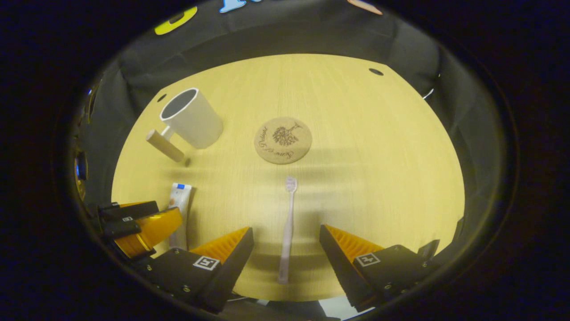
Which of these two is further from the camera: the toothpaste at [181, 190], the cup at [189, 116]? the toothpaste
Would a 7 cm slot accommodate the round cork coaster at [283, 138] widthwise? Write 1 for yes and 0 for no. 0
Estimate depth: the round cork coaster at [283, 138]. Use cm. roughly 23.5 cm
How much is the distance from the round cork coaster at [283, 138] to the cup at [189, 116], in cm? roughly 15.8 cm
